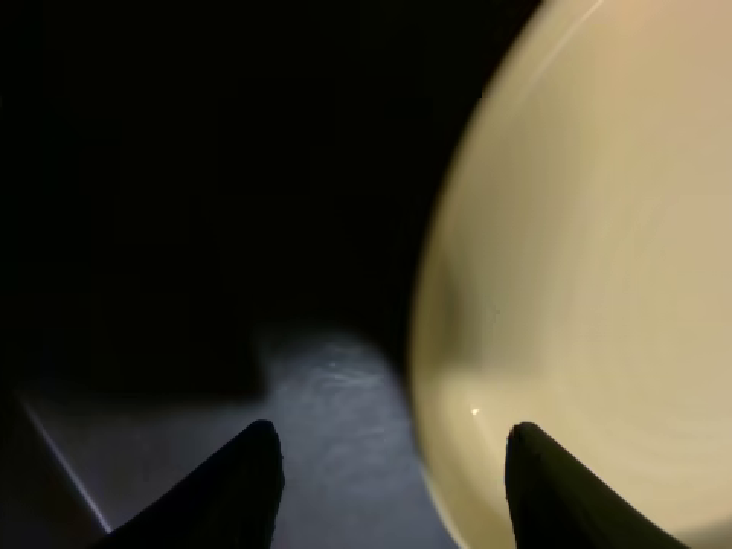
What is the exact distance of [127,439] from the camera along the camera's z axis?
0.353 ft

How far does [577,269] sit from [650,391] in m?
0.04

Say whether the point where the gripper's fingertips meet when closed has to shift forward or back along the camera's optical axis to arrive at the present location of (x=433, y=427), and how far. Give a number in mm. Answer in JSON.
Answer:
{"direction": "forward", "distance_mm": 24}

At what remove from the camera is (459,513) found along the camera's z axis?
0.410 feet

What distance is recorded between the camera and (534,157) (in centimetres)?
10.2

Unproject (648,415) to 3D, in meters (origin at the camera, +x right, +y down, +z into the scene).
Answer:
(0.074, 0.037, 0.125)

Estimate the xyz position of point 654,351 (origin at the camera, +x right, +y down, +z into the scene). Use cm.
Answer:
(7.3, 1.9, 12.1)

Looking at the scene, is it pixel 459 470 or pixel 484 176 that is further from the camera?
pixel 459 470

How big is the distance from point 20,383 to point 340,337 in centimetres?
6.3

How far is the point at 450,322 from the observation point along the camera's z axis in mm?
111

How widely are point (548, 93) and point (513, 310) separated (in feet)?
0.15

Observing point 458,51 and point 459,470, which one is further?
point 459,470

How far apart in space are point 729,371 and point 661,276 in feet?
0.12

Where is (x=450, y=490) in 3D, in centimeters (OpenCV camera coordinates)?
(2.2, 5.5, 12.4)

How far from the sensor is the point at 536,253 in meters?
0.11

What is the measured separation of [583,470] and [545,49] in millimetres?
78

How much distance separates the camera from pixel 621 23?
0.311ft

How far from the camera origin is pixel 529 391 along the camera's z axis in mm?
119

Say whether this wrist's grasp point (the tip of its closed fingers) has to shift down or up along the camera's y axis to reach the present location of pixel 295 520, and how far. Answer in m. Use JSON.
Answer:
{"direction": "down", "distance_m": 0.027}

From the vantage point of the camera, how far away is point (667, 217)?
11.1 cm

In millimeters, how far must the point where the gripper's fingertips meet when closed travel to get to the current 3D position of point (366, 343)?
24

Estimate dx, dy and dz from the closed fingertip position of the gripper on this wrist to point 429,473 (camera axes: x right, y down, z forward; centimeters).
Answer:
(1.2, 1.6, 2.8)

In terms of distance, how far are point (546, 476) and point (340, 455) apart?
61mm

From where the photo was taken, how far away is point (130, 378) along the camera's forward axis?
10.3 centimetres

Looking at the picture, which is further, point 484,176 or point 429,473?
point 429,473
